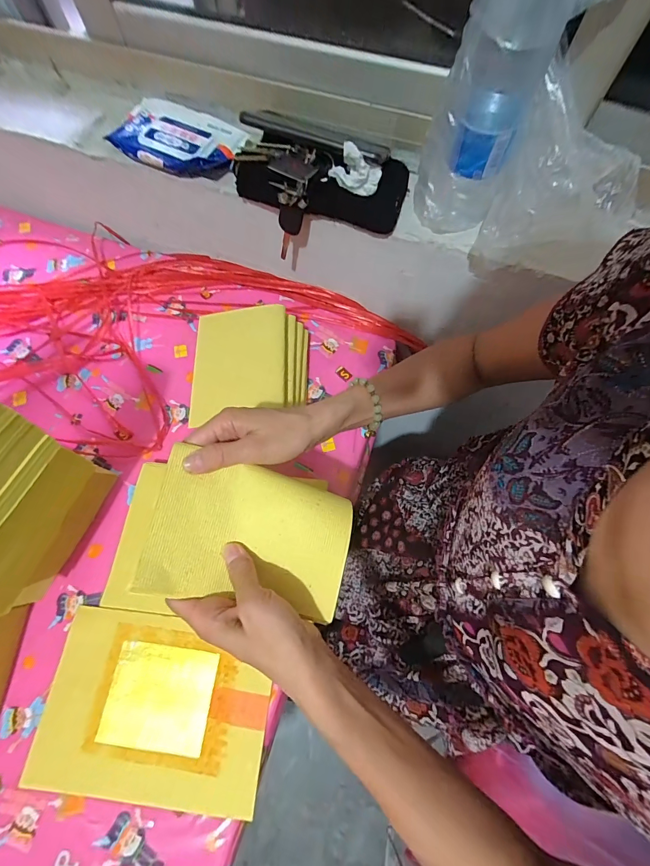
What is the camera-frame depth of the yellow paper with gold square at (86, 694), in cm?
36.4
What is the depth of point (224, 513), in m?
0.281
